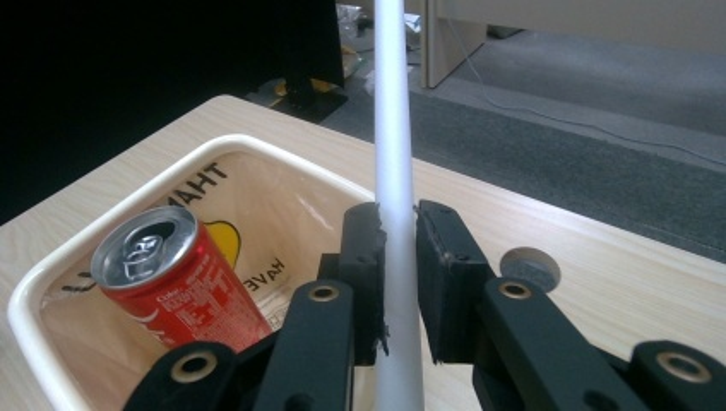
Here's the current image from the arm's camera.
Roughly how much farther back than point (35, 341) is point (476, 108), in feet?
4.7 feet
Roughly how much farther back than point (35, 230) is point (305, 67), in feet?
3.8 feet
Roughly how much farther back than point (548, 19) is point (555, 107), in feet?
0.7 feet
